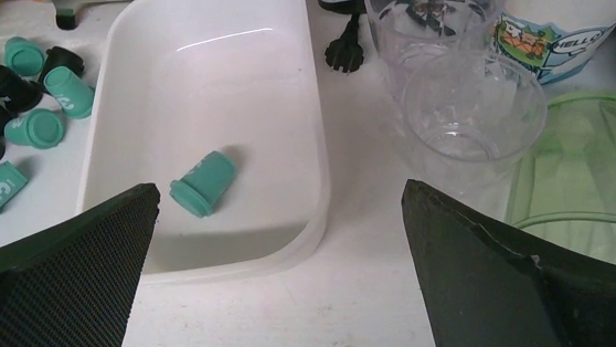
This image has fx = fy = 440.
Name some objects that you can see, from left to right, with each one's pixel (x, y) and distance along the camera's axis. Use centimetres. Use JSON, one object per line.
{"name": "small green plastic cup", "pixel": [22, 55], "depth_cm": 42.5}
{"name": "small green plastic cup", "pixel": [40, 128], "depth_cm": 37.2}
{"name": "small black plastic cup", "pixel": [56, 56], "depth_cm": 40.2}
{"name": "small green plastic cup", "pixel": [75, 97], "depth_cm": 38.1}
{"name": "small green plastic cup", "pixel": [199, 191], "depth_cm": 29.9}
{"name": "clear plastic cup", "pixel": [469, 117], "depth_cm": 29.4}

